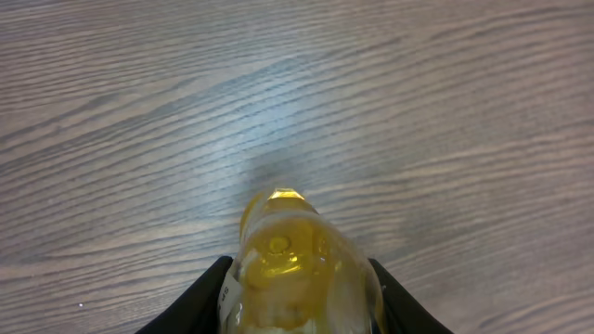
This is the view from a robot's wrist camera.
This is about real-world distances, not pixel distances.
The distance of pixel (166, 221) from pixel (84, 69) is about 14 centimeters.
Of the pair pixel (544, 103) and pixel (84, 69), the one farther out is pixel (544, 103).
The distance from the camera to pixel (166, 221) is 26 centimeters.
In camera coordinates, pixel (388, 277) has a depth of 8 centimeters.
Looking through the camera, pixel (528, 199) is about 30 centimeters away.
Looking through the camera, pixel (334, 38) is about 27 centimeters away.
